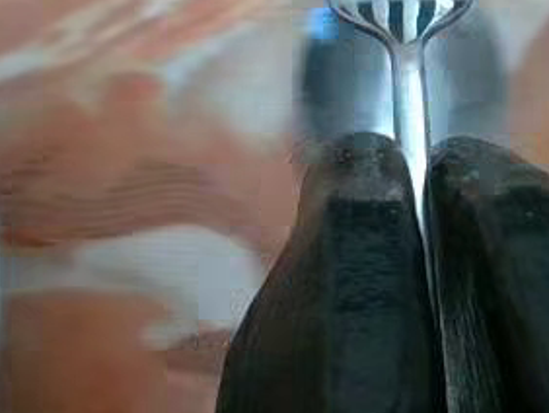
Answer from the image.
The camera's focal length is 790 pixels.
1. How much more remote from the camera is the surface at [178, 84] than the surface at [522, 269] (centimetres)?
9.8
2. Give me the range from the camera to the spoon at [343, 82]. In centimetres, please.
15.4
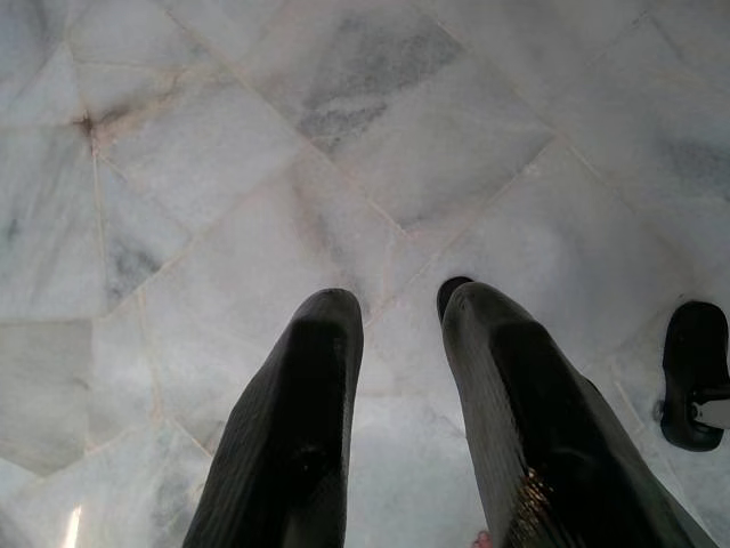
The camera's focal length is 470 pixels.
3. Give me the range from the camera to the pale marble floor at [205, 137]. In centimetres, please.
71.4
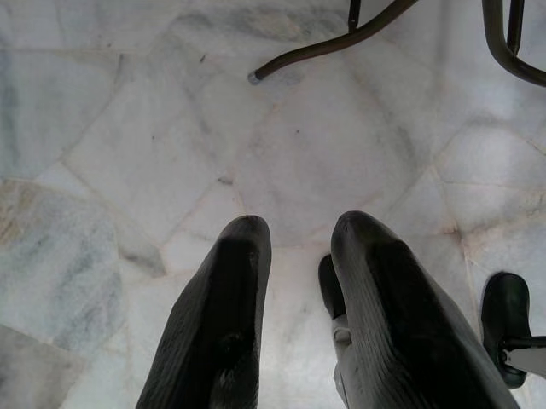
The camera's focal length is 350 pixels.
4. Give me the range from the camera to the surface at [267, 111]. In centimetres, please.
73.1
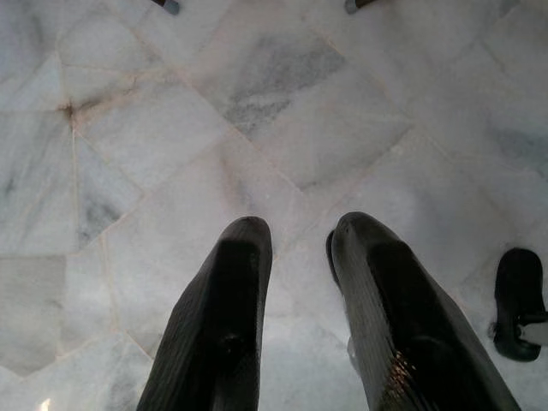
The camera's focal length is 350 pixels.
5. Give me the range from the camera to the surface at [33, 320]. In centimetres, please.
74.2
